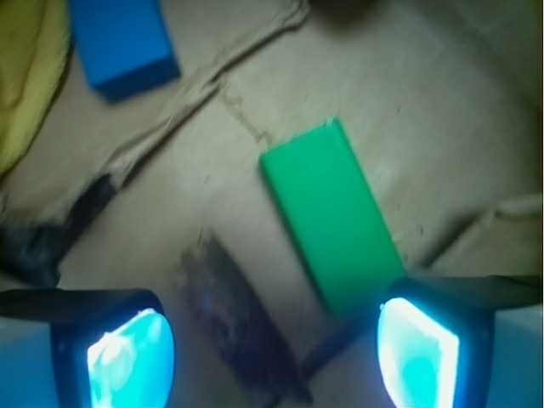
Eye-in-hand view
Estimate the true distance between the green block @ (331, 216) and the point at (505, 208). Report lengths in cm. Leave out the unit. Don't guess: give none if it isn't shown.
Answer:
5.7
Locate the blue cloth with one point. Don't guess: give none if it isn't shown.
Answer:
none
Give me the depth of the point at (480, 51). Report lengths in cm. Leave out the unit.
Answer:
9.6
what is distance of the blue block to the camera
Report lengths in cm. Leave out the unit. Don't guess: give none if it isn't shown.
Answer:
8.6
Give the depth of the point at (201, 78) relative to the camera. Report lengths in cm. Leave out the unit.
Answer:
9.9
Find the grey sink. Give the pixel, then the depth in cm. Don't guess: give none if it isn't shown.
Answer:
none
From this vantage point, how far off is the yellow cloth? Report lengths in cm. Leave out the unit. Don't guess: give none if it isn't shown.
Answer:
9.2
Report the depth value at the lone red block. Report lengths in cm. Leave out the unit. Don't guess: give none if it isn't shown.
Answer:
none
